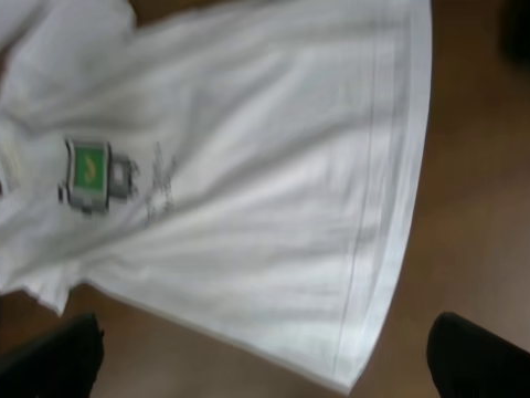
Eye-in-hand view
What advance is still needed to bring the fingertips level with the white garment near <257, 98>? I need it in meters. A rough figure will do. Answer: 0.36 m
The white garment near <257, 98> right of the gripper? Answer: No
